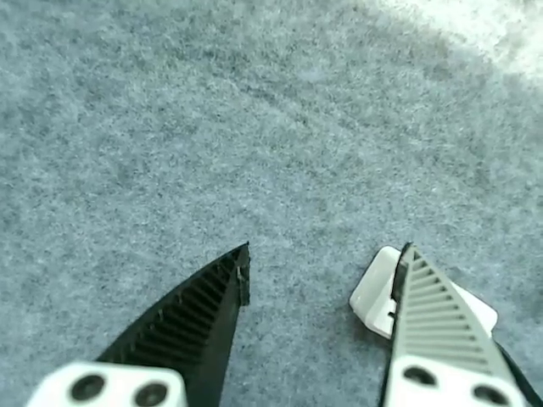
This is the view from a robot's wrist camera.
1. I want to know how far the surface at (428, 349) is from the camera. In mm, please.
I'd estimate 83 mm.
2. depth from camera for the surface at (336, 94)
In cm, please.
14 cm, roughly.
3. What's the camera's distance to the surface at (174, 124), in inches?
Looks like 5 in.
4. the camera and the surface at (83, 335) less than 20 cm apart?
yep
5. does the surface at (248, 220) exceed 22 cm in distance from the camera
nope
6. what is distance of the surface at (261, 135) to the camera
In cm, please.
Looks like 14 cm.
